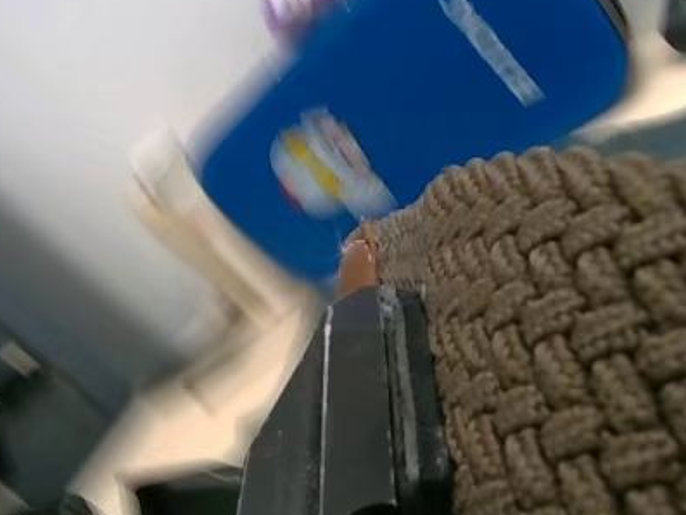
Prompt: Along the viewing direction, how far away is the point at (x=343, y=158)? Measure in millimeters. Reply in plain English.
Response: Measured from the camera, the point at (x=343, y=158) is 587 mm away.

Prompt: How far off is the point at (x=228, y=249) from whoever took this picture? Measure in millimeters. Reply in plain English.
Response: In camera coordinates, the point at (x=228, y=249) has a depth of 779 mm.

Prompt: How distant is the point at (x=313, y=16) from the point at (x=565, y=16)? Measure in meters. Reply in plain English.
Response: Straight-line distance, the point at (x=565, y=16) to the point at (x=313, y=16): 0.219 m.

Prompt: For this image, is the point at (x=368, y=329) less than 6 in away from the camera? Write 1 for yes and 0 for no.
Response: 1

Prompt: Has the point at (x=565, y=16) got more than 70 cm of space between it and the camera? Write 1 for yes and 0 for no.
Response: 0

